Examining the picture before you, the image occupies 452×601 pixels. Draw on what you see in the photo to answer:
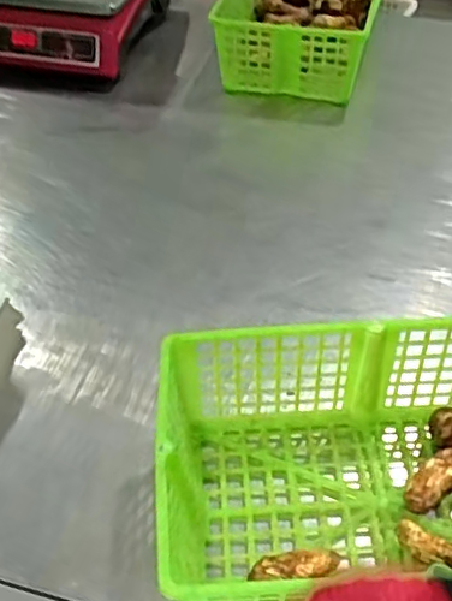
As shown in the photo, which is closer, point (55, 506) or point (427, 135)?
point (55, 506)

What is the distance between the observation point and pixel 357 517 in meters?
0.536

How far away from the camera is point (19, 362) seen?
0.677 m

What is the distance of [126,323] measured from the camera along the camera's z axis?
2.321 ft

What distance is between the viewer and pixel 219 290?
0.743m

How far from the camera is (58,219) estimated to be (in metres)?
0.818

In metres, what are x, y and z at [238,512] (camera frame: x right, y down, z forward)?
(0.010, 0.169, 0.541)

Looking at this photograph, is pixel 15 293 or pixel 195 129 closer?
pixel 15 293

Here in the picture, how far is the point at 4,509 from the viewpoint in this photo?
22.29 inches

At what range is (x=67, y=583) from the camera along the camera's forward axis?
0.516 meters

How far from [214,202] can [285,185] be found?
0.088m

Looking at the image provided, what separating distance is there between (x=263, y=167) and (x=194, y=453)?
1.343 ft

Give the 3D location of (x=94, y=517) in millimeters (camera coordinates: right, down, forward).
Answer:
(-108, 177, 555)

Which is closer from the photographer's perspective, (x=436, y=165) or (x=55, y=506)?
(x=55, y=506)

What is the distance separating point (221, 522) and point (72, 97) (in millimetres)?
672

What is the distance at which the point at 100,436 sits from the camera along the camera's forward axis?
0.615 meters

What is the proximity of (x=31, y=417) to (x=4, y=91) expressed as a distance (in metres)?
0.578

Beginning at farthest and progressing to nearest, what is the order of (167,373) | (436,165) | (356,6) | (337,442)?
(356,6), (436,165), (337,442), (167,373)

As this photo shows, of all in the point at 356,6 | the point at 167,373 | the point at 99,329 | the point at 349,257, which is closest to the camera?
the point at 167,373

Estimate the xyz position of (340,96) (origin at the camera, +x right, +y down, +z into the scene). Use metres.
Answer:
(0.153, -0.267, 0.962)

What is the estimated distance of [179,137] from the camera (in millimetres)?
930

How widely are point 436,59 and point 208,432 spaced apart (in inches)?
28.50

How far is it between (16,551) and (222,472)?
0.176 metres
